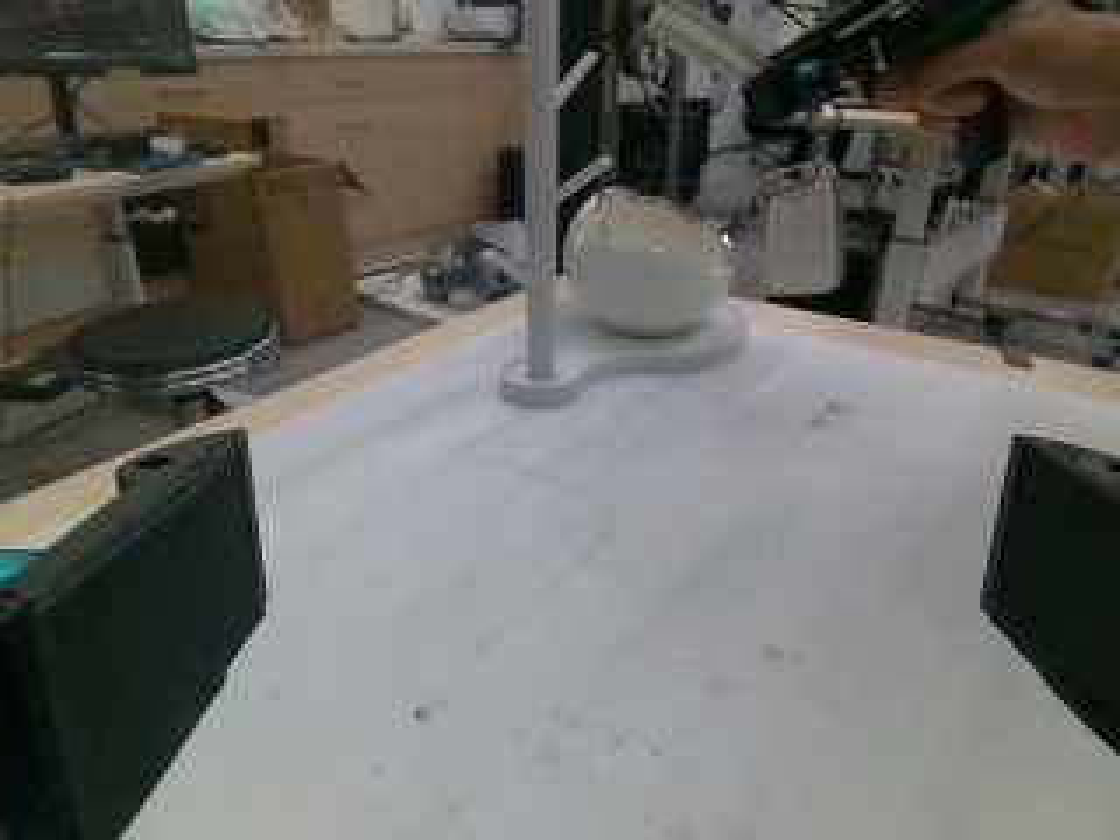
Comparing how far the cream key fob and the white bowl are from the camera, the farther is the white bowl.
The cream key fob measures 3.9 cm across.
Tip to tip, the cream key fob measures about 6.7 cm.
